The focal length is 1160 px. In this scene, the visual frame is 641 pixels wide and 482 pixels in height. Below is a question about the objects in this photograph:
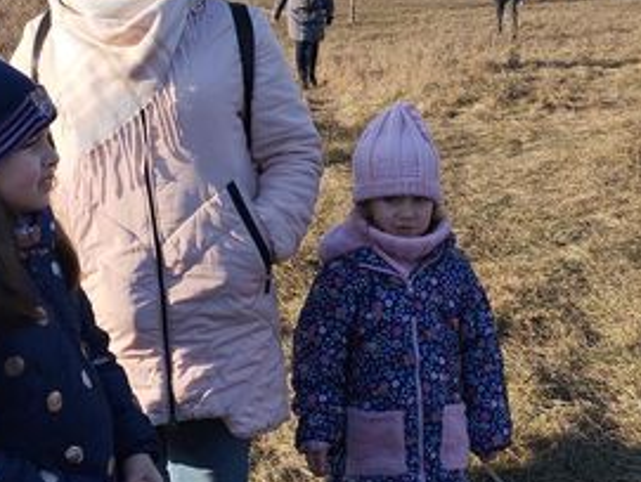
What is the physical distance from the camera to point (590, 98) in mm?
10887

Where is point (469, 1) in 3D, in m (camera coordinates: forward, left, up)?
(27.83, -3.62, 5.83)

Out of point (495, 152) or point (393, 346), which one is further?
point (495, 152)

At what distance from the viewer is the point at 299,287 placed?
5525 mm

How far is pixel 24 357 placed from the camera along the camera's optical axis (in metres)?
1.80

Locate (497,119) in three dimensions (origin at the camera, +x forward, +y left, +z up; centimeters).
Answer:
(1016, -157, 108)

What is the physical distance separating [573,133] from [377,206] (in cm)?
705

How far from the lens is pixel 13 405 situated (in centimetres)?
181

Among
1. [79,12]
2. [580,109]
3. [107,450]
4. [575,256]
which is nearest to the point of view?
[107,450]

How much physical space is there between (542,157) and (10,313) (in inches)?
281

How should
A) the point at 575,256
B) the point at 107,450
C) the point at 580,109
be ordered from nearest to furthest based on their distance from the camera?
1. the point at 107,450
2. the point at 575,256
3. the point at 580,109

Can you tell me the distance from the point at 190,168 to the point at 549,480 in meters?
1.90

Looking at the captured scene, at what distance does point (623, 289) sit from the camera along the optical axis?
215 inches

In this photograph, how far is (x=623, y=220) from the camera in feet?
21.8

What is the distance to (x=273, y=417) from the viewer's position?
2.53 metres

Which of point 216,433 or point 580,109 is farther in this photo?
point 580,109

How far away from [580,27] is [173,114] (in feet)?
56.2

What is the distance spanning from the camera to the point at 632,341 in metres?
4.80

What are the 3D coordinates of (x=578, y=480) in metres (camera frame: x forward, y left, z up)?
(3.73, -0.82, -0.76)

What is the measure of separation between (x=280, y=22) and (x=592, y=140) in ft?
30.9

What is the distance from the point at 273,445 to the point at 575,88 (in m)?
8.21

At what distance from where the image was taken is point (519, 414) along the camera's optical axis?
415 cm

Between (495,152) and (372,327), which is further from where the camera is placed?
(495,152)
